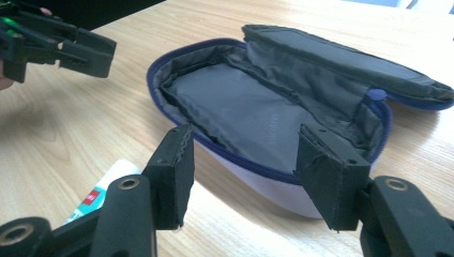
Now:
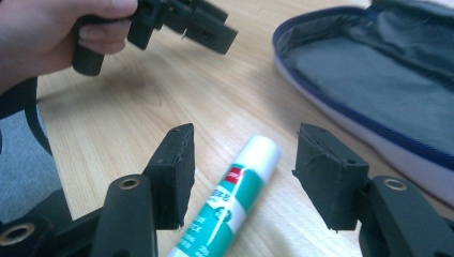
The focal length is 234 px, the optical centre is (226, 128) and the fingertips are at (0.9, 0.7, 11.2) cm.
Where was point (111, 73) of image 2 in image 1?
[11, 113]
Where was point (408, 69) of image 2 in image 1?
[266, 87]
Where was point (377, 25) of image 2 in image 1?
[247, 51]
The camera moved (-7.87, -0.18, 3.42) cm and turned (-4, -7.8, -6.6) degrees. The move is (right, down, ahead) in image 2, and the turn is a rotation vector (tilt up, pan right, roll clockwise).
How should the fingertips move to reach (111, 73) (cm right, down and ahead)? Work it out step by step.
Same point in image 1: (11, 113)
Lens distortion: small
With the camera's turn undone = (11, 113) rotated by (4, 7.8, 6.6) degrees = (65, 78)
Parallax in x = 65 - 111 = -46 px
Pixels from centre = 65 - 226 = -161 px
Depth = (focal length * move right - pixels from centre * move ahead) / parallax = (234 * (-7.87) - (-161) * 3.42) / (-46) = (-1841.58 - (-550.62)) / (-46) = -1290.96 / (-46) = 28.1 cm
Right of the camera = (x - centre x) * depth / focal length = (111 - 226) * 28.1 / 234 = -13.8 cm
Down from the camera = (y - centre y) * depth / focal length = (73 - 128) * 28.1 / 234 = -6.6 cm
Offset = (right, down, depth) - fingertips = (-13.8, -6.6, 28.1) - (0.9, 0.7, 11.2) = (-14.7, -7.3, 16.9) cm
If I closed now, would that point be between the fingertips? no
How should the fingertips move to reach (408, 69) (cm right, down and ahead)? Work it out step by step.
Same point in image 1: (266, 87)
Lens distortion: small
With the camera's turn undone = (266, 87) rotated by (4, 7.8, 6.6) degrees = (306, 75)
Parallax in x = 306 - 408 = -102 px
Pixels from centre = 306 - 226 = 80 px
Depth = (focal length * move right - pixels from centre * move ahead) / parallax = (234 * (-7.87) - 80 * 3.42) / (-102) = (-1841.58 - 273.6) / (-102) = -2115.18 / (-102) = 20.7 cm
Right of the camera: about 16.3 cm
Down from the camera: about -5.3 cm
Offset = (right, down, depth) - fingertips = (16.3, -5.3, 20.7) - (0.9, 0.7, 11.2) = (15.4, -6.0, 9.5) cm
If I closed now, would that point be between the fingertips? no
